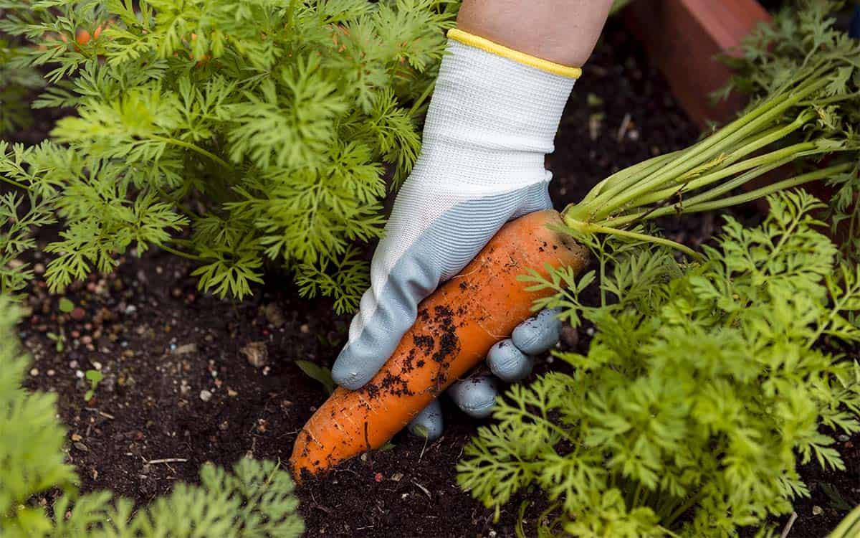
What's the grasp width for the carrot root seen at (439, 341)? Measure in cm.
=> 4.6 cm.
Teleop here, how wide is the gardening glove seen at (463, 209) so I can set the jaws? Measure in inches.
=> 3.2 in.
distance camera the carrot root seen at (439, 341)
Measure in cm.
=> 67.3 cm.
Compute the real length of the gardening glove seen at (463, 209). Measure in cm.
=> 21.4 cm.
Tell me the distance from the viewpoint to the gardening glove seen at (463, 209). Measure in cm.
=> 64.9 cm.
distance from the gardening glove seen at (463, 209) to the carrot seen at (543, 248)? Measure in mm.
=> 50 mm.
